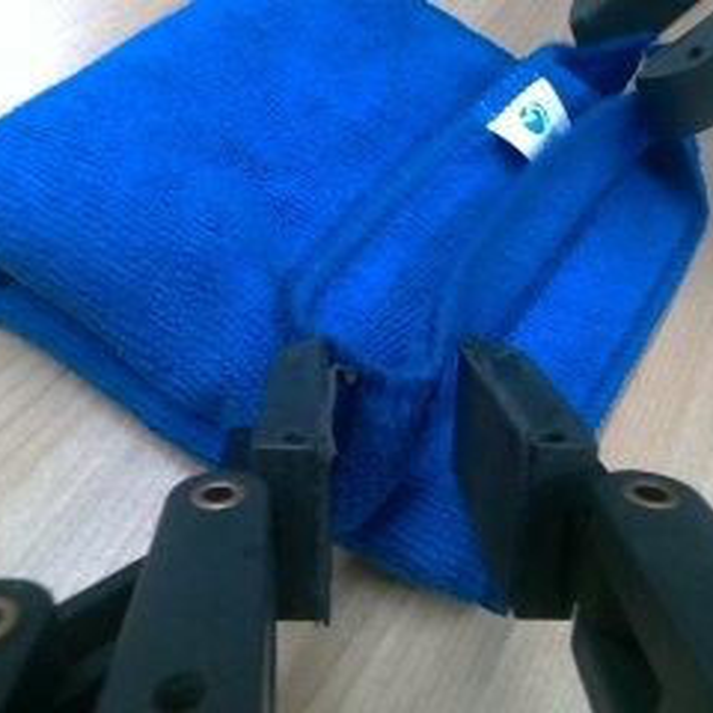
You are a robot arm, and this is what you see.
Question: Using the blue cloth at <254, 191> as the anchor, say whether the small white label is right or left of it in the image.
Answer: Right.

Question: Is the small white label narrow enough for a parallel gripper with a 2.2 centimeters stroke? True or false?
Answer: True.

